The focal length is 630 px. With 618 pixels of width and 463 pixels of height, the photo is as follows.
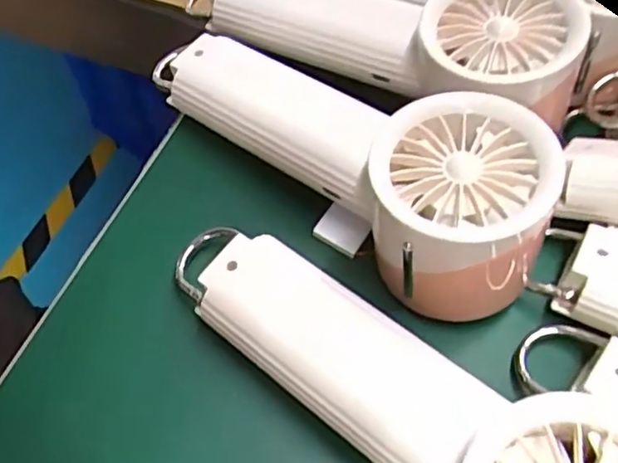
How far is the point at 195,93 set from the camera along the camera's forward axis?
26.9 cm

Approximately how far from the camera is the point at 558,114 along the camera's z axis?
0.845 ft

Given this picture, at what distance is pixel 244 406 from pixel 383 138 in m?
0.12

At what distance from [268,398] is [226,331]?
3.9cm

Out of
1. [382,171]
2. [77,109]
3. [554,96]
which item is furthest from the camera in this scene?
[77,109]

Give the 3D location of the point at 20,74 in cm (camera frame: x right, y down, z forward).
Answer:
(-52.6, -28.7, 114.4)

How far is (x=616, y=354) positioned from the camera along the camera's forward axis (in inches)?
8.49

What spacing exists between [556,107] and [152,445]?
0.21 m

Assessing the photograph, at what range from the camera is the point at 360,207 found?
0.24 meters

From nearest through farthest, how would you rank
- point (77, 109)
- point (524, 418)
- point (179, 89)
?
point (524, 418) < point (179, 89) < point (77, 109)

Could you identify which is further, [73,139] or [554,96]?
[73,139]

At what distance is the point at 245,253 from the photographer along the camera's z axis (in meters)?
0.23

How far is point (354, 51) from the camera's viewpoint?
281mm

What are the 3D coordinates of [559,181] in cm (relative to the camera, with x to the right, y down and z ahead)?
(8.0, -1.6, 20.1)

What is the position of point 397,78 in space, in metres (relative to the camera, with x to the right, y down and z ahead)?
(0.039, -0.067, 0.274)

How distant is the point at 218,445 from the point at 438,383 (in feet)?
0.33

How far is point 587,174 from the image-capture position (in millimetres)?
245

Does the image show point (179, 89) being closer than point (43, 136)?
Yes

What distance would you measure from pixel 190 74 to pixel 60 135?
1025 millimetres

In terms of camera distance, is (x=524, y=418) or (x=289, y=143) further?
(x=289, y=143)

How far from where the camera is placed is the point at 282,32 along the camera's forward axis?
0.29 meters

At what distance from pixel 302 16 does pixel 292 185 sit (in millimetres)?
79

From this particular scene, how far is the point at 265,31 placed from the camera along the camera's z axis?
11.62 inches
